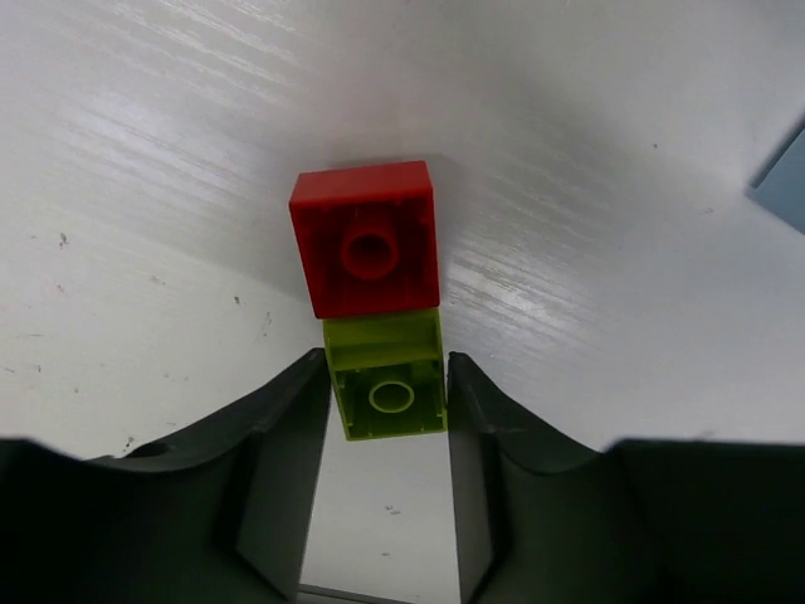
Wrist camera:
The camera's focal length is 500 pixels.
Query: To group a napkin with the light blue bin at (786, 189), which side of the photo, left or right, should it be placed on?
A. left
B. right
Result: B. right
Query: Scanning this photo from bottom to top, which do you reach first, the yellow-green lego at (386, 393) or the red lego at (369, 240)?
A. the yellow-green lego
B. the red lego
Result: A. the yellow-green lego
